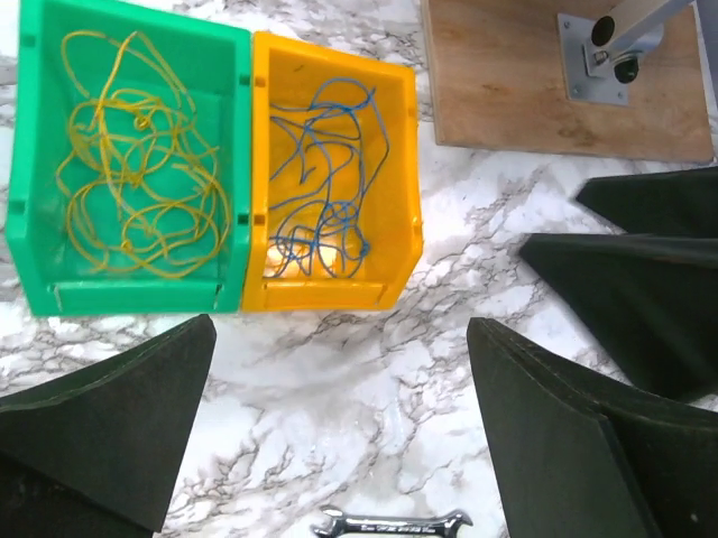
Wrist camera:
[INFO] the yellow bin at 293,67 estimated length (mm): 181
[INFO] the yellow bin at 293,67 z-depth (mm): 301
